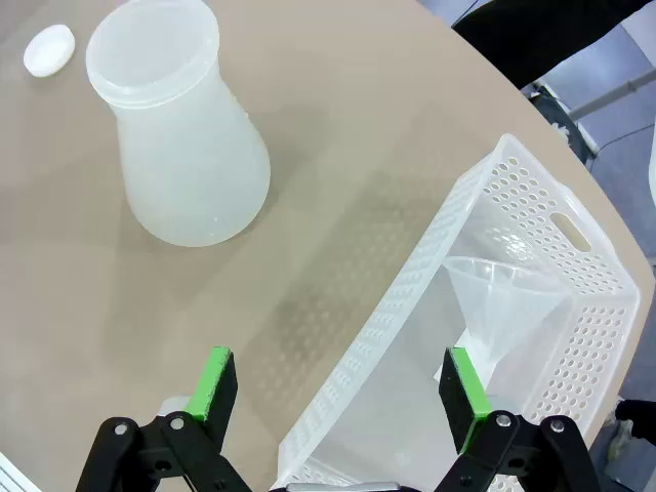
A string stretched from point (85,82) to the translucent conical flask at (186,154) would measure 20.6 centimetres.
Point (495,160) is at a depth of 23.0 centimetres.
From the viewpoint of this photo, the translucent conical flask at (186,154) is 14.4 centimetres away.
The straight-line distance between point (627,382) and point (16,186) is 242.6 centimetres.
